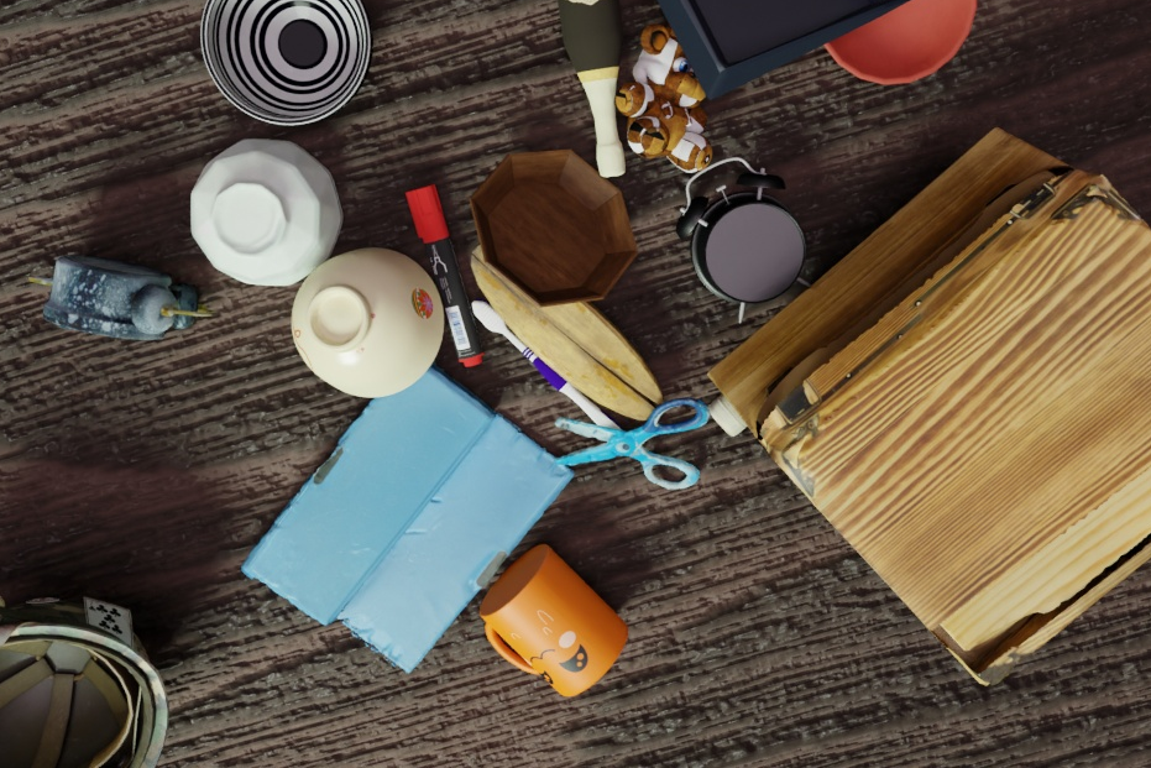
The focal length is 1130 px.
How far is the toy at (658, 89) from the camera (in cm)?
84.7
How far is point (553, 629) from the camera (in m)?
0.89
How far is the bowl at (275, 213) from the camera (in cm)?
86.2
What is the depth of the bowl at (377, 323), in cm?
85.6
